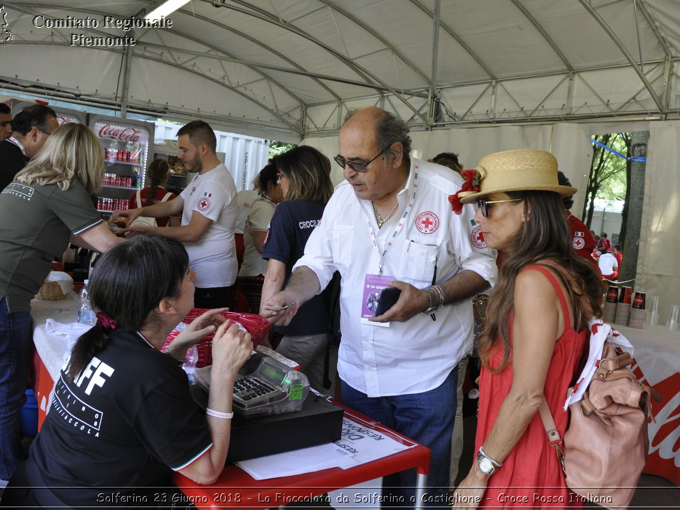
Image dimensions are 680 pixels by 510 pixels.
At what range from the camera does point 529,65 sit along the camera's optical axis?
23.7 feet

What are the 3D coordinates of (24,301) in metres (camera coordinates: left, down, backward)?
(1.48, 0.22, -2.58)

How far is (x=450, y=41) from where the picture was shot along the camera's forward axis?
296 inches

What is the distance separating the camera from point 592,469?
1.27 meters

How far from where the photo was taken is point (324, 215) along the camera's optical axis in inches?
87.5

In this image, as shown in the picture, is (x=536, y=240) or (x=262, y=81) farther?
(x=262, y=81)

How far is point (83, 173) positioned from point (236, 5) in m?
6.73

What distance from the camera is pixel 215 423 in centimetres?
137

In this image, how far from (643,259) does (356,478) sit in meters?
5.50

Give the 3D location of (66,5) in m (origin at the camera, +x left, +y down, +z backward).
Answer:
(4.14, -3.78, -8.35)

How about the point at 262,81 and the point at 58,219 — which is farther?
the point at 262,81

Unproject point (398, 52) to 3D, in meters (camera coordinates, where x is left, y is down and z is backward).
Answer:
(-0.90, -3.13, -8.34)

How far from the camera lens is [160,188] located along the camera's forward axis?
5.85 metres

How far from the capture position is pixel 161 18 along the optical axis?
26.5 feet

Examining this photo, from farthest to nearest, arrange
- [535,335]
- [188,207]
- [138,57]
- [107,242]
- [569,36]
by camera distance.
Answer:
[138,57]
[569,36]
[188,207]
[107,242]
[535,335]

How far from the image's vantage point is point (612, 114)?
6.35 metres

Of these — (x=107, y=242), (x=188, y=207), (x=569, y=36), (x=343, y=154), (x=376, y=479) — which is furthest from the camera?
(x=569, y=36)

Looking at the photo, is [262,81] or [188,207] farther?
[262,81]

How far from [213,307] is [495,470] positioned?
267 centimetres

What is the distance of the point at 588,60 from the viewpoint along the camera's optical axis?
6558 mm

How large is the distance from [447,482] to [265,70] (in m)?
9.94

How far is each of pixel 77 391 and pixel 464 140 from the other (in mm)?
7265

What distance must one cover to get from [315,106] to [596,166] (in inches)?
380
